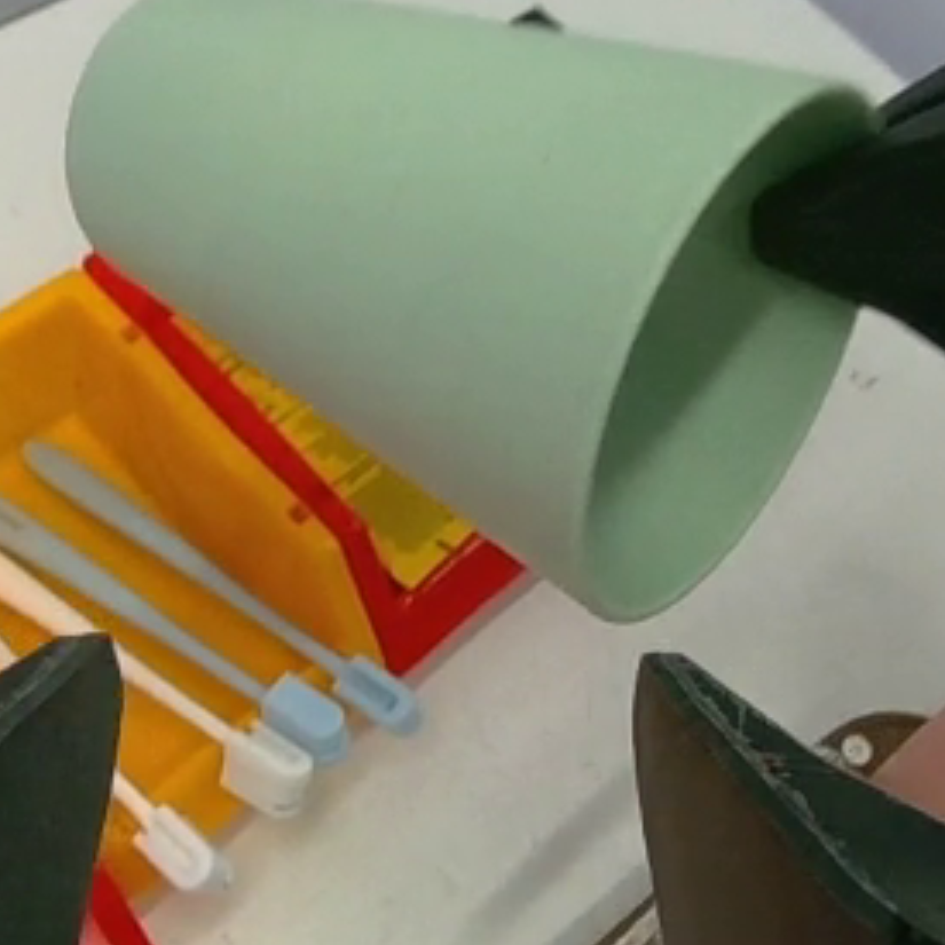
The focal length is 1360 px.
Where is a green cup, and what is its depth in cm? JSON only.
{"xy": [465, 228], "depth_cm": 18.8}
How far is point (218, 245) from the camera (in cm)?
22.7
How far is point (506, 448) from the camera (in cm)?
18.9
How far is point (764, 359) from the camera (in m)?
0.244
